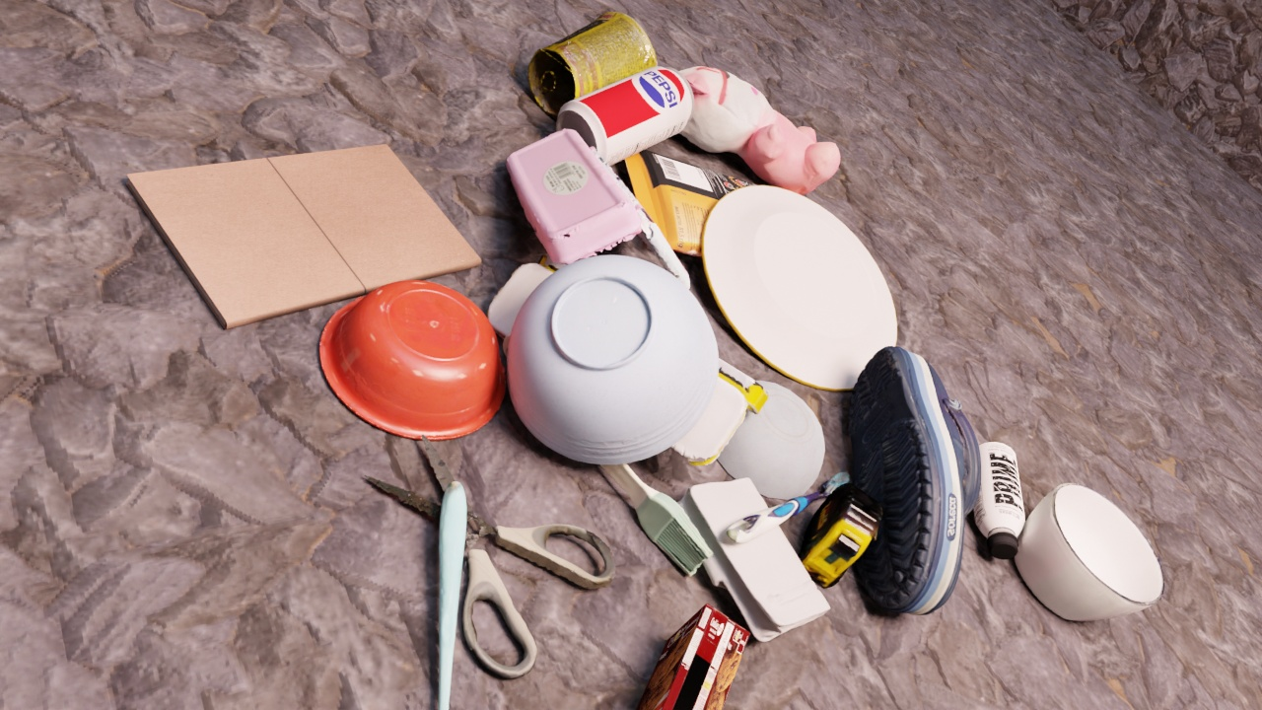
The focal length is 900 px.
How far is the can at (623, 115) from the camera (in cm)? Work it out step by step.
Opposite edges: (558, 129), (684, 78)
Physical size across the view ≈ 13.3 cm
Apparent size = sqrt((684 - 558)^2 + (129 - 78)^2) = 136 px
Distance from the camera = focal length * physical size / apparent size = 900 * 13.3 / 136 = 88.0 cm
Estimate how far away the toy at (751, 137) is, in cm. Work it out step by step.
Opposite edges: (682, 75), (840, 157)
Physical size across the view ≈ 19.8 cm
Apparent size = sqrt((840 - 682)^2 + (157 - 75)^2) = 178 px
Distance from the camera = focal length * physical size / apparent size = 900 * 19.8 / 178 = 100.1 cm
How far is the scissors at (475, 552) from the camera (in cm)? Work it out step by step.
Opposite edges: (365, 479), (528, 628)
Physical size across the view ≈ 13.4 cm
Apparent size = sqrt((528 - 365)^2 + (628 - 479)^2) = 221 px
Distance from the camera = focal length * physical size / apparent size = 900 * 13.4 / 221 = 54.6 cm
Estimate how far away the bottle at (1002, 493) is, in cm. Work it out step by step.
Opposite edges: (1006, 444), (996, 558)
Physical size across the view ≈ 10.1 cm
Apparent size = sqrt((1006 - 996)^2 + (558 - 444)^2) = 114 px
Distance from the camera = focal length * physical size / apparent size = 900 * 10.1 / 114 = 79.7 cm
